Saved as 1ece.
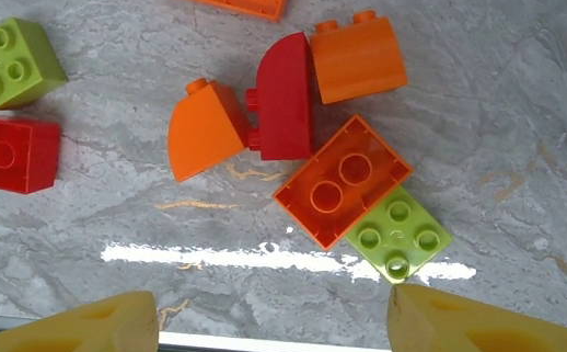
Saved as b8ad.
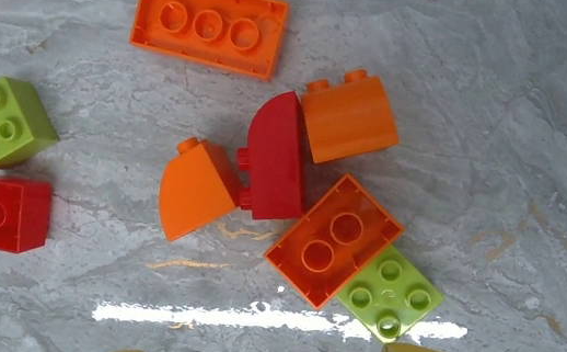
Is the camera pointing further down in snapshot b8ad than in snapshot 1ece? no
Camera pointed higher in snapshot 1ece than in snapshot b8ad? no
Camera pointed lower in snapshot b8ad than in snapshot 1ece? no
